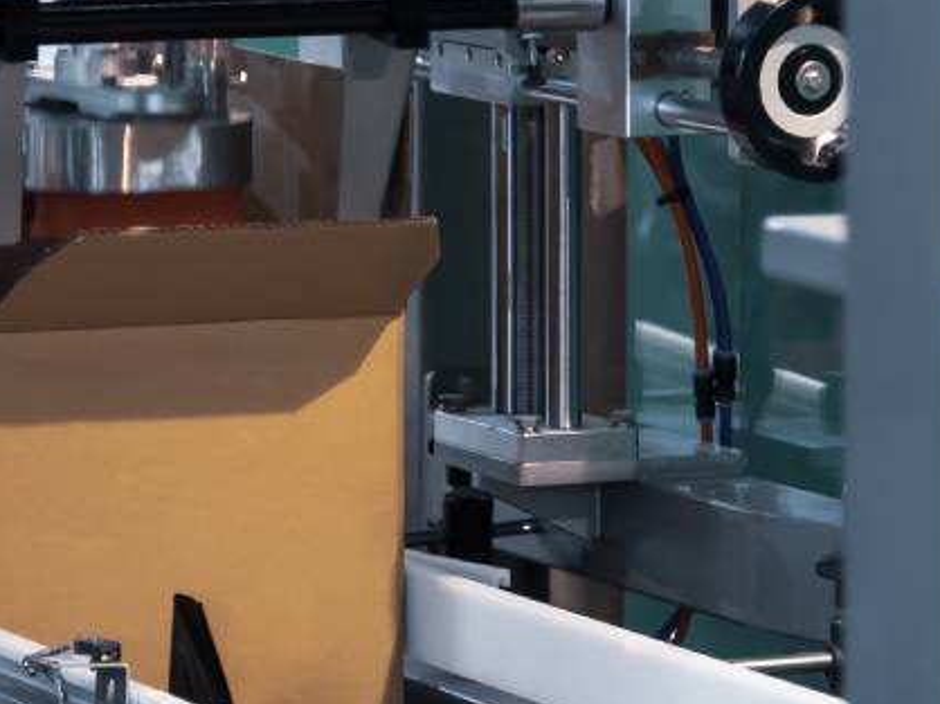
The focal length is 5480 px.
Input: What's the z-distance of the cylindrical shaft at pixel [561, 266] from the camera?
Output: 408.2 cm
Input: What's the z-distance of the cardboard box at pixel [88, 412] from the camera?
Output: 365.8 cm
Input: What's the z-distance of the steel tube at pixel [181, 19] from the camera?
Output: 360.5 cm
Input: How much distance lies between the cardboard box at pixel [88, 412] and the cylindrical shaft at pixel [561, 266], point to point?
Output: 52.9 cm
